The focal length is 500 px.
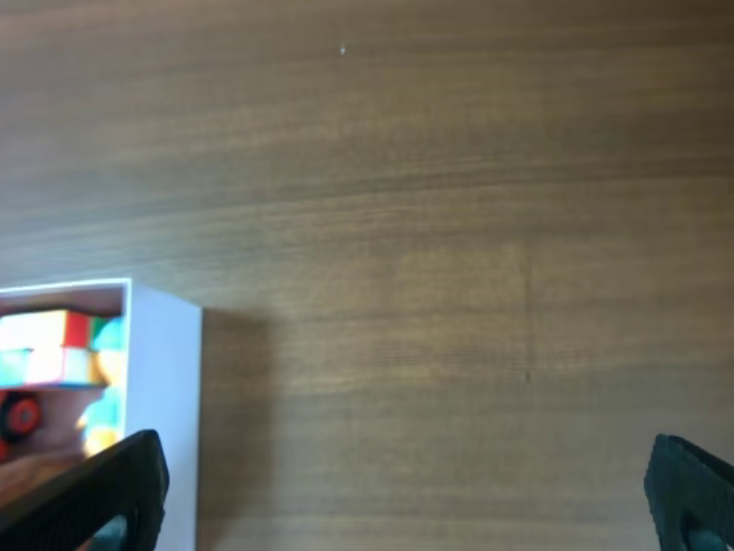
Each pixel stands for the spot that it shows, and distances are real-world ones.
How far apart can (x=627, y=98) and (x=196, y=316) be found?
1.249 ft

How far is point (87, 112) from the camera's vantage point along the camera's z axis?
1.515ft

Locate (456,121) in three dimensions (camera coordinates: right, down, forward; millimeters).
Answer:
(74, -126, 402)

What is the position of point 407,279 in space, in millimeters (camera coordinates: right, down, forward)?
(31, 3, 375)

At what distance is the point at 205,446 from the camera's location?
0.367m

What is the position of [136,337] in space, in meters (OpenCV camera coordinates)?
(-0.136, 0.037, 0.307)

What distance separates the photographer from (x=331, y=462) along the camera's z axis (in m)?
0.349

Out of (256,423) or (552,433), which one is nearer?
(552,433)

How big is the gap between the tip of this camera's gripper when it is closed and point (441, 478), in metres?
0.265

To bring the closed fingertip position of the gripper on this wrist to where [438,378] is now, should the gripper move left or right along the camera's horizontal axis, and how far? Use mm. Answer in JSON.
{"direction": "right", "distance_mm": 43}

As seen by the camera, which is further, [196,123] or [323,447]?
[196,123]

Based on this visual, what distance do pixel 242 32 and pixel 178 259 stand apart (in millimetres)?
216

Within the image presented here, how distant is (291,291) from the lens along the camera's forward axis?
38.7 cm

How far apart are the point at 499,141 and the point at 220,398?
292mm

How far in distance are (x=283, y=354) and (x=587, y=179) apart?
0.268m

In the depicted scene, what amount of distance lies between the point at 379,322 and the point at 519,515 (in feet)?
0.530

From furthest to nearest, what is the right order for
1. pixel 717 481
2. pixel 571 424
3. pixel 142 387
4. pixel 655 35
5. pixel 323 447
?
pixel 655 35
pixel 323 447
pixel 571 424
pixel 142 387
pixel 717 481

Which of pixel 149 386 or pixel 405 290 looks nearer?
pixel 149 386

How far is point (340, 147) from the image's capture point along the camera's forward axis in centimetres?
41.3

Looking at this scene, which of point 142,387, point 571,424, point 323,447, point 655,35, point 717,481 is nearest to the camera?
point 717,481

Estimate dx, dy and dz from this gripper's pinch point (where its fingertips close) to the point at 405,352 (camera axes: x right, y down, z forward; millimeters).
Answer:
(21, 22, 266)

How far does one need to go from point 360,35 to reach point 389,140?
4.24 inches

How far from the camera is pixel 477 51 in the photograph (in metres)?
0.416

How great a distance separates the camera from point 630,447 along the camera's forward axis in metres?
0.319

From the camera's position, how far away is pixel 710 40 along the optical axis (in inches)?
15.15

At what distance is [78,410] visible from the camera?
0.387 meters

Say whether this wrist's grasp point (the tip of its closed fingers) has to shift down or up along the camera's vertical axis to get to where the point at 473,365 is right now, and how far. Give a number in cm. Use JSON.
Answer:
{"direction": "down", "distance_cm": 2.9}
